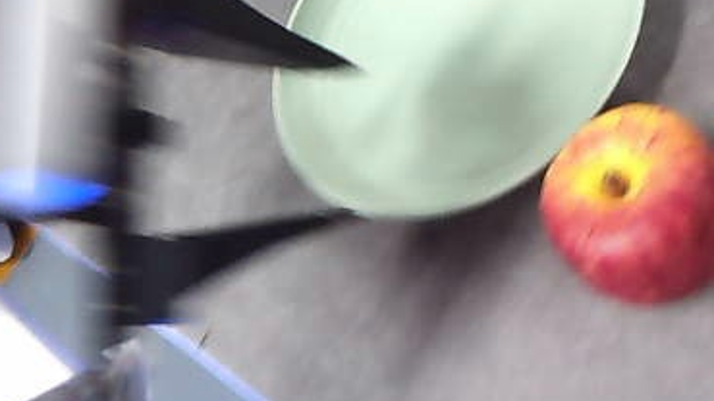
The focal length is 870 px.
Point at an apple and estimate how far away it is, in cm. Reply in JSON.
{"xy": [639, 209], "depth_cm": 30.5}
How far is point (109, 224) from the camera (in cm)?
26.5
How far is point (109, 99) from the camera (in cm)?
24.6
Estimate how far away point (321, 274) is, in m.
0.434
